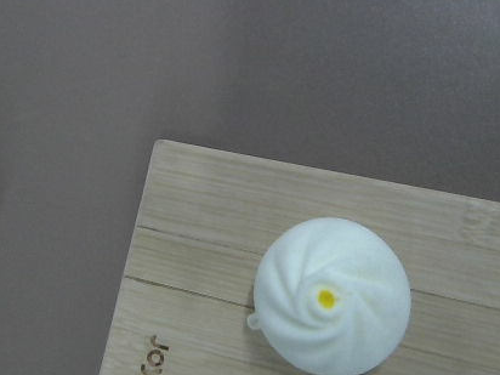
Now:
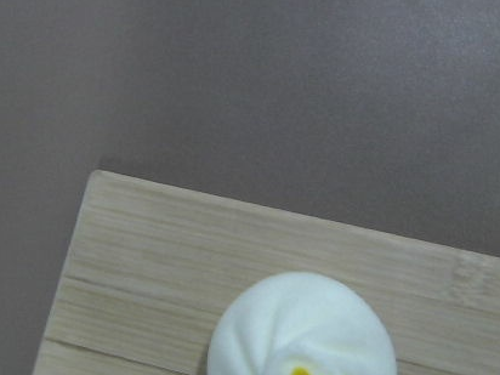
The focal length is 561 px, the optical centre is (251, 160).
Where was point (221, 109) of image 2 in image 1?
[262, 84]
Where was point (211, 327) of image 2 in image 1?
[257, 264]
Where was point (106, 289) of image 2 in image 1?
[171, 236]
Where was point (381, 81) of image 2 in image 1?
[402, 53]
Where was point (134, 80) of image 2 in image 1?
[187, 62]
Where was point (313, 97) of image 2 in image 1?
[342, 70]
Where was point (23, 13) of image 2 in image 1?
[93, 9]
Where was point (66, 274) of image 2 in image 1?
[138, 225]
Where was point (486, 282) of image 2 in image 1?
[492, 224]
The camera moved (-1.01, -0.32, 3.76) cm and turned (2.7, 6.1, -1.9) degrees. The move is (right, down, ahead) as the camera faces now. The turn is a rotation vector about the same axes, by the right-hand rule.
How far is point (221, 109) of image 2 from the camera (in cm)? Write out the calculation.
In image 1: (262, 84)
Lens distortion: small
With the camera's turn undone = (262, 84) rotated by (-2.7, -6.1, 1.9) degrees = (204, 110)
Disparity in x = 204 − 221 = -17 px
Pixels from centre = 204 − 251 = -47 px
Depth = (focal length × move right − pixels from centre × move ahead) / disparity = (561 × (-1.01) − (-47) × 3.76) / (-17) = (-566.61 − (-176.72)) / (-17) = -389.89 / (-17) = 22.9 cm
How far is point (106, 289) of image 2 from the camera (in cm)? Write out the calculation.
In image 1: (171, 236)
Lens distortion: small
With the camera's turn undone = (171, 236) rotated by (-2.7, -6.1, 1.9) degrees = (105, 261)
Disparity in y = 261 − 289 = -28 px
Pixels from centre = 261 − 160 = 101 px
Depth = (focal length × move down − pixels from centre × move ahead) / disparity = (561 × (-0.32) − 101 × 3.76) / (-28) = (-179.52 − 379.76) / (-28) = -559.28 / (-28) = 20.0 cm
